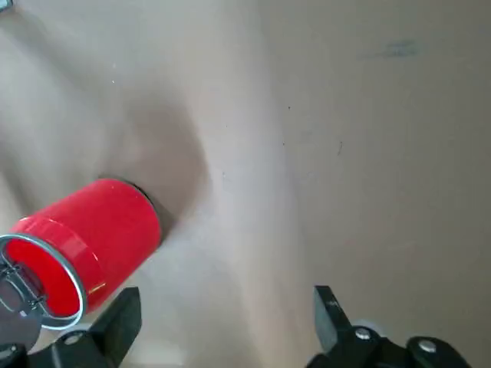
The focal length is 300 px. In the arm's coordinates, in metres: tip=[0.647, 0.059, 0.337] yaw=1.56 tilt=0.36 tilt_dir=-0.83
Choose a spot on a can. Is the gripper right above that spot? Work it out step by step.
Can: at (88, 237)
Going straight down, the gripper lands at: (299, 146)
Error right in the picture ≈ -0.275 m
Error up in the picture ≈ -0.110 m
Picture right, in the arm's axes = (cos(yaw), sin(yaw)) = (cos(1.56), sin(1.56)) = (0.011, 1.000)
Picture up, in the arm's axes = (-sin(yaw), cos(yaw)) = (-1.000, 0.011)
Move = error right · picture right + error up · picture up = -0.275 · (0.011, 1.000) + (-0.110) · (-1.000, 0.011) = (0.107, -0.276) m
New position = tip + move = (0.647, 0.059) + (0.107, -0.276) = (0.754, -0.217) m
Distance to move = √(0.107² + (-0.276)²) = 0.296 m
Lined up (within 0.02 m)? 0.296 ≥ 0.02, so no
